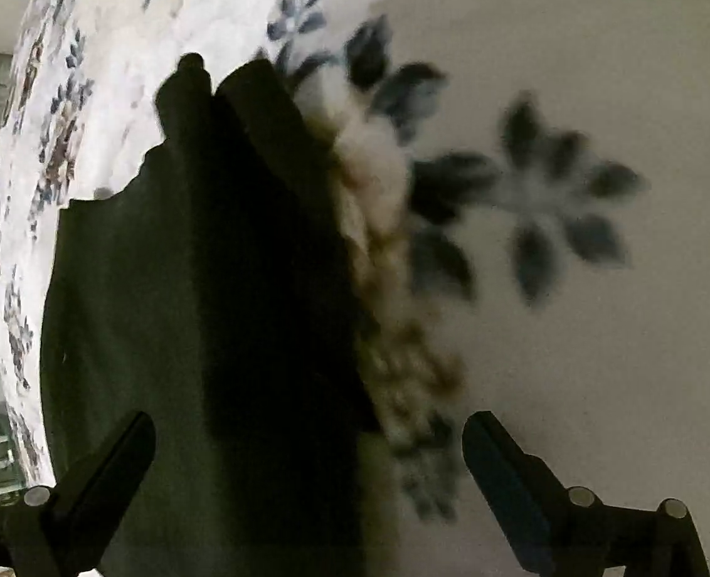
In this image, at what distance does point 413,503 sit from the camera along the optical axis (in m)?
0.136

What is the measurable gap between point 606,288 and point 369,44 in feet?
0.414

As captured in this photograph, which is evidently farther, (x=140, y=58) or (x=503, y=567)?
(x=140, y=58)

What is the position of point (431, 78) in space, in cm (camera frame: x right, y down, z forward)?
(3.0, -7.7, 12.5)

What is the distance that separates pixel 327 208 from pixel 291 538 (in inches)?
5.14

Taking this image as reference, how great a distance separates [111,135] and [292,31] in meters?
0.208

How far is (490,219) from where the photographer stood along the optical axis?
0.120 meters

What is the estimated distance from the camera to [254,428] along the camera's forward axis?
12.8cm

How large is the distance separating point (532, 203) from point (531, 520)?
0.296 feet

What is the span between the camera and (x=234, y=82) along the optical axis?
0.455ft

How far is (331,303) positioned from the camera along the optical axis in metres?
0.148

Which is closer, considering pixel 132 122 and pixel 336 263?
pixel 336 263

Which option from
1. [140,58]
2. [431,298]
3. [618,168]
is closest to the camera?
[618,168]

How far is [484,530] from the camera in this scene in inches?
4.73

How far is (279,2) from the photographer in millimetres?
160

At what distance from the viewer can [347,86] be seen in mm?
143

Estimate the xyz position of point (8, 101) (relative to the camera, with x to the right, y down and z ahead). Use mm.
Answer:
(-937, -557, 651)

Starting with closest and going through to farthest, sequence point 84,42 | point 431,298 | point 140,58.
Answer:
point 431,298
point 140,58
point 84,42

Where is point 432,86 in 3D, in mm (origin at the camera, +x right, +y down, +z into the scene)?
(30, -73, 126)

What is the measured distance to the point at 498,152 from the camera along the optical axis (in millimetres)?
116

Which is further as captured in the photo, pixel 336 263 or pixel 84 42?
pixel 84 42

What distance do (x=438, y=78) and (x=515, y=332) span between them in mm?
92

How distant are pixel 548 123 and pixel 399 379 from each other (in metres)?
0.104
